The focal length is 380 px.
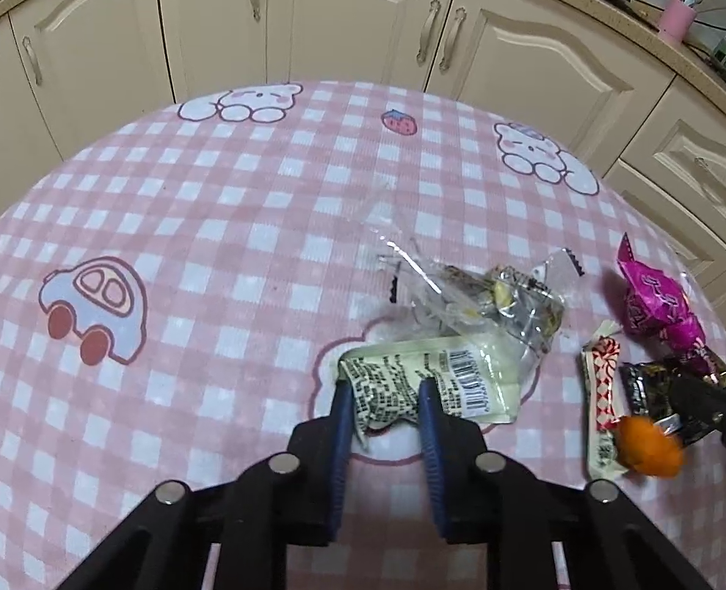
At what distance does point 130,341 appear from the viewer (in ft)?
0.429

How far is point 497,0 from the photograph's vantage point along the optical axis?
1.500 feet

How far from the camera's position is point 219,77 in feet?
2.840

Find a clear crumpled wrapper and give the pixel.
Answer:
(477, 297)

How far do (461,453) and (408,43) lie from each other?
0.739 meters

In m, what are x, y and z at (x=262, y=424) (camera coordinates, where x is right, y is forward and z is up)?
(-0.036, 0.124, -0.045)

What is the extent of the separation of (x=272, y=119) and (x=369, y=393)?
0.546ft

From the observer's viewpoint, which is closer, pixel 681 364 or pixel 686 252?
pixel 681 364

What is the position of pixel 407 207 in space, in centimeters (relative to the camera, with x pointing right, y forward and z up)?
(2.1, 17.9, 4.2)

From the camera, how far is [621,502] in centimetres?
5.6

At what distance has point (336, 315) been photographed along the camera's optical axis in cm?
14.8

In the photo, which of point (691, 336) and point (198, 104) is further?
point (198, 104)

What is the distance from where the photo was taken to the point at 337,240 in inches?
6.49

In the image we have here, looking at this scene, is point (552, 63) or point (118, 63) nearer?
point (552, 63)

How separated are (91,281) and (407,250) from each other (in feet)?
0.486

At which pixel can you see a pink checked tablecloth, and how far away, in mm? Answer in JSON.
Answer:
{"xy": [184, 229], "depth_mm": 158}

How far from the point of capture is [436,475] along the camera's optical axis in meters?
0.082

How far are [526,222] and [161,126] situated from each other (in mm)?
224

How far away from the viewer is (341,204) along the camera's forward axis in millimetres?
175

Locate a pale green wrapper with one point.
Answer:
[441, 377]
